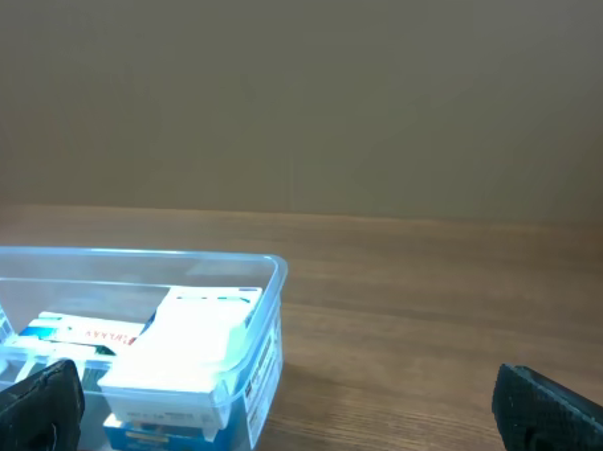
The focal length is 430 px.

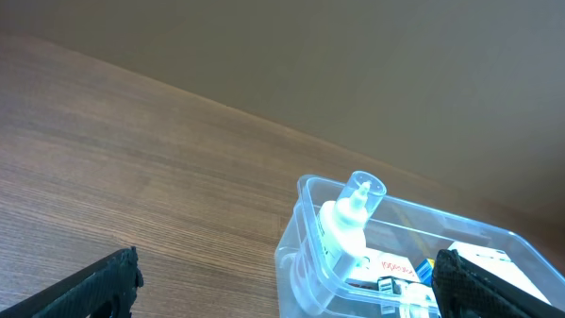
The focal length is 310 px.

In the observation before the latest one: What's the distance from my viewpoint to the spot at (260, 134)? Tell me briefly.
Somewhere near 24.4 inches.
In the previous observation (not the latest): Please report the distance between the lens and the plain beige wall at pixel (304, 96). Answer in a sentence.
I'd estimate 22.7 inches.
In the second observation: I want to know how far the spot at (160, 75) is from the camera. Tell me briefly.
Roughly 22.5 inches from the viewpoint.
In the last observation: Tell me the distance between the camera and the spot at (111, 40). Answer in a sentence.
I'd estimate 21.0 inches.
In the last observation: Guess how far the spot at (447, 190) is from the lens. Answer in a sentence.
Its depth is about 27.5 inches.
